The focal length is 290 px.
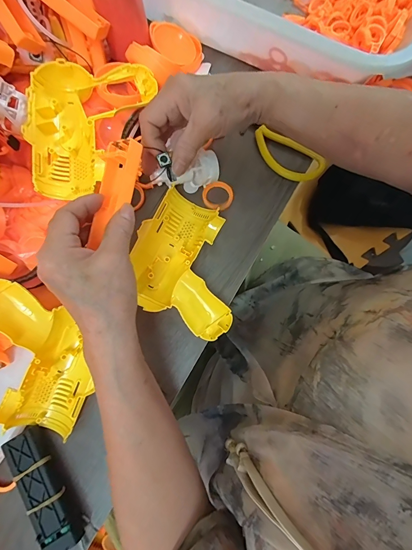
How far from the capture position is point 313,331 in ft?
0.909

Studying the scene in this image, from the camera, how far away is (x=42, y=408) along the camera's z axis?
11.80 inches

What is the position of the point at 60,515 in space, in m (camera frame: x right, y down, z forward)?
(-0.132, 0.218, 0.266)

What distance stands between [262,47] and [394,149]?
0.192 m

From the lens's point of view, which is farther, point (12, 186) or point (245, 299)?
point (245, 299)

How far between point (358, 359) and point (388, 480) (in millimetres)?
65

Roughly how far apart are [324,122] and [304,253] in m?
0.257

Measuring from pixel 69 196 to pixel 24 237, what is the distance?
62 mm

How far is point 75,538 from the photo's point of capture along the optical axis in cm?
26.2

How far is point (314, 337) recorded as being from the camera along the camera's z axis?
0.270m

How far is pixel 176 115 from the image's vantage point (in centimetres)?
26.3

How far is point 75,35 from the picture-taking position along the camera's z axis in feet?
1.000

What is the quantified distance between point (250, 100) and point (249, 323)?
270mm

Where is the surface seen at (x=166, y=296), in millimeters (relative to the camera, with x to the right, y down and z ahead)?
(-44, 24, 324)

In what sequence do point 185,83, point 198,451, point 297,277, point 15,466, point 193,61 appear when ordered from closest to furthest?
point 185,83 < point 15,466 < point 193,61 < point 198,451 < point 297,277

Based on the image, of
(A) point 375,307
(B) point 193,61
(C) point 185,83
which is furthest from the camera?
(B) point 193,61

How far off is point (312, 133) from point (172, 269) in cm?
19.6

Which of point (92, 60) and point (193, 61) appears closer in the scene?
point (92, 60)

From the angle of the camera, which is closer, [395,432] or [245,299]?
[395,432]

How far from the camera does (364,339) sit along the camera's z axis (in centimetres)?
19.9

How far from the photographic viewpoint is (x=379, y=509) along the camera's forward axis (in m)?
0.140

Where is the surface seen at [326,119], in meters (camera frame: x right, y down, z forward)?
(0.107, -0.138, 0.261)

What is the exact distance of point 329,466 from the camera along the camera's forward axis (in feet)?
0.543
